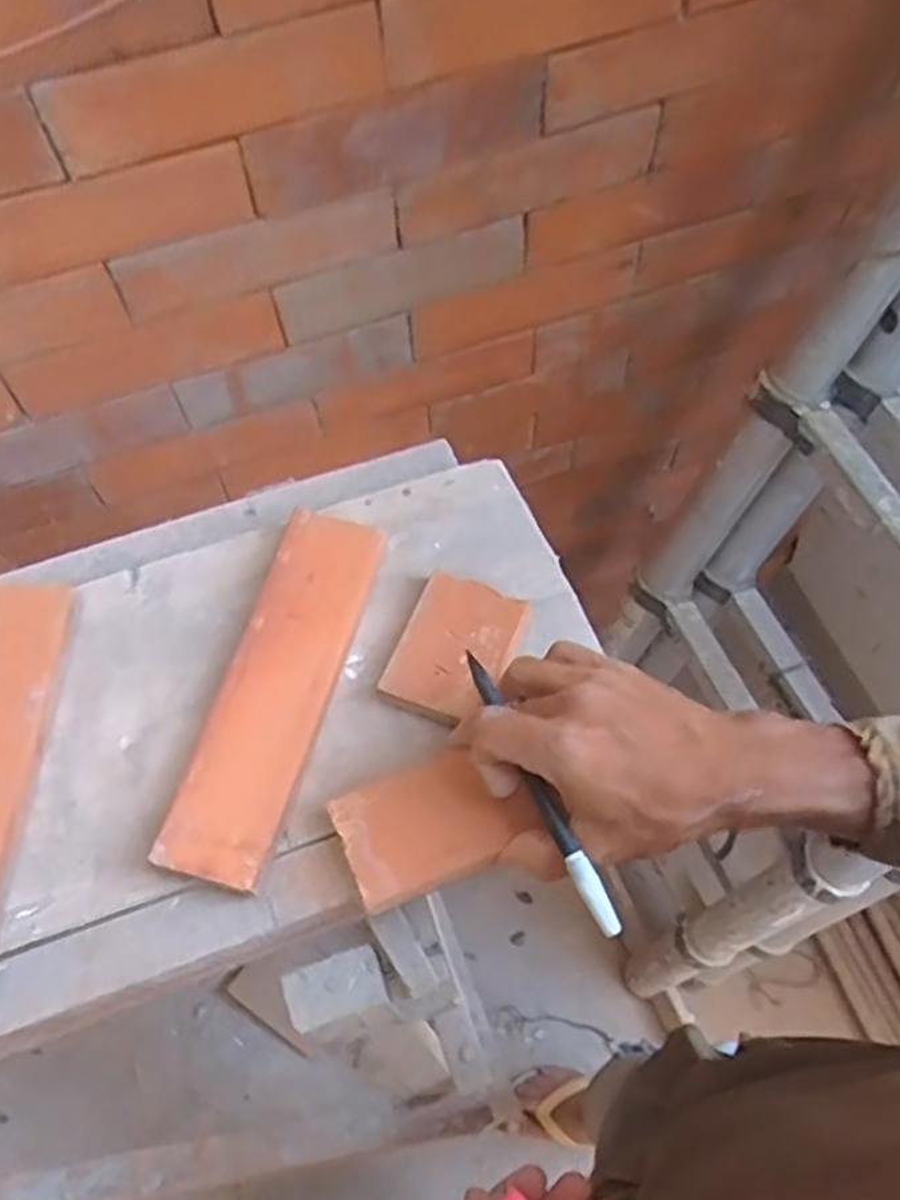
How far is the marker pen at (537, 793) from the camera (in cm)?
40.7
